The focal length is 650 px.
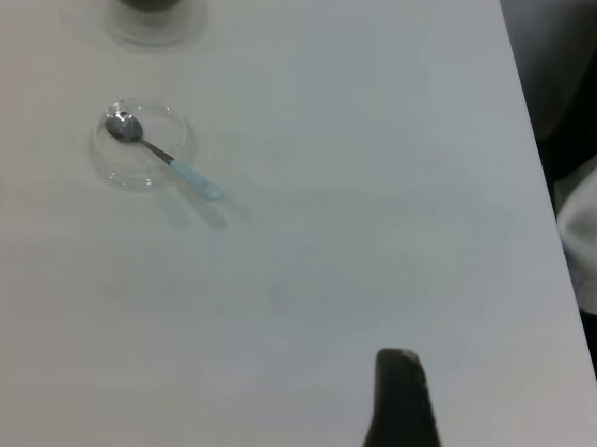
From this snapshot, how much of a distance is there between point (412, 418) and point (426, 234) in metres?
0.447

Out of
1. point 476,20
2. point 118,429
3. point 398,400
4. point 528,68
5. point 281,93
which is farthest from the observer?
point 528,68

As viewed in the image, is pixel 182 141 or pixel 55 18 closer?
pixel 182 141

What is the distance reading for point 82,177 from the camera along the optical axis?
0.537m

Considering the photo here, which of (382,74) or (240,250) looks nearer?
(240,250)

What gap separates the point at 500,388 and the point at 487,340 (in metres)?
0.036

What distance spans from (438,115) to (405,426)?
531mm

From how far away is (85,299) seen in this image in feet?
1.592

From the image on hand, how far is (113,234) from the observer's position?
1.686 ft

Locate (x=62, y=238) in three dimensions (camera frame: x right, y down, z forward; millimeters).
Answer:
(-184, 12, 508)

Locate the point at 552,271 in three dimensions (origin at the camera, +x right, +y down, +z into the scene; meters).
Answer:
(0.204, 0.039, 0.527)

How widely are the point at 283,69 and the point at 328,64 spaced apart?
0.044 m

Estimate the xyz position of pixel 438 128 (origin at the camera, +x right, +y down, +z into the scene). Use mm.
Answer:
(127, -86, 591)

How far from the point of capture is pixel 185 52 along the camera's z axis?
61.4 cm

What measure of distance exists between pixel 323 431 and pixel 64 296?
21.3 cm

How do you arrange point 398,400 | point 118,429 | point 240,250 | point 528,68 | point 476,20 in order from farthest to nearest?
point 528,68
point 476,20
point 240,250
point 118,429
point 398,400

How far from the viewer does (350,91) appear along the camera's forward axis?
60.5 centimetres

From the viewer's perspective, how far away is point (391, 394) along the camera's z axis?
0.105m

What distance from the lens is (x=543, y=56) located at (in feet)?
3.236

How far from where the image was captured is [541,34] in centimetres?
95.3

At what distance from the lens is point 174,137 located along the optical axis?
0.565m

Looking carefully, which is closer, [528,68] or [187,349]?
[187,349]

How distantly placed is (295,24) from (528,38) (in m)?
0.471
